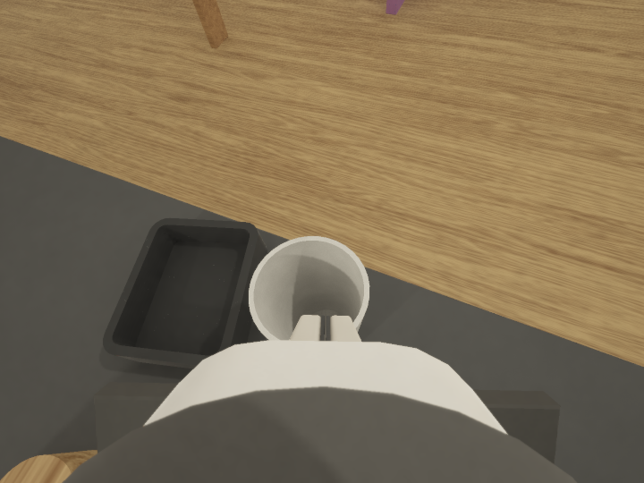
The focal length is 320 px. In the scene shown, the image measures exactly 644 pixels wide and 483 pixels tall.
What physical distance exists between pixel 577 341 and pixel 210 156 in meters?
1.604

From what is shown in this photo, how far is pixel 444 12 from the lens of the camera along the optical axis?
6.372 ft

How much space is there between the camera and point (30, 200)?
0.392m

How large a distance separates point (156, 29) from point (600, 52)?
103.97 inches

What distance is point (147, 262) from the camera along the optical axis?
11.70 inches

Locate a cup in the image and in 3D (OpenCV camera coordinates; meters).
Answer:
(307, 285), at (-0.011, 0.033, 0.243)

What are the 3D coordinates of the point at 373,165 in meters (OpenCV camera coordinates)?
(0.226, -0.336, 1.425)

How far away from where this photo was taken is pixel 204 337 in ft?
0.934

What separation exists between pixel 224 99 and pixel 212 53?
1.563 ft

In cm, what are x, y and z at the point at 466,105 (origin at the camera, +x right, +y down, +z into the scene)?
(68.8, -64.5, 154.3)

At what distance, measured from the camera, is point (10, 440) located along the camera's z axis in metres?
0.263

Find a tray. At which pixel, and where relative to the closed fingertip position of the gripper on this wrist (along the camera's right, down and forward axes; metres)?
(187, 292), offset (-0.129, 0.013, 0.186)

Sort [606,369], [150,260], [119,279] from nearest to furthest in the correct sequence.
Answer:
[606,369]
[150,260]
[119,279]

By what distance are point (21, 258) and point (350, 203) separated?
1094 mm

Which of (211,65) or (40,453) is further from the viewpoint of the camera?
(211,65)

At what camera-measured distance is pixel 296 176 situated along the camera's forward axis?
56.61 inches

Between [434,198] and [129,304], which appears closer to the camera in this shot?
[129,304]

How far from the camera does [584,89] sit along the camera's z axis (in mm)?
1515

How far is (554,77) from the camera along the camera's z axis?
1.576 m
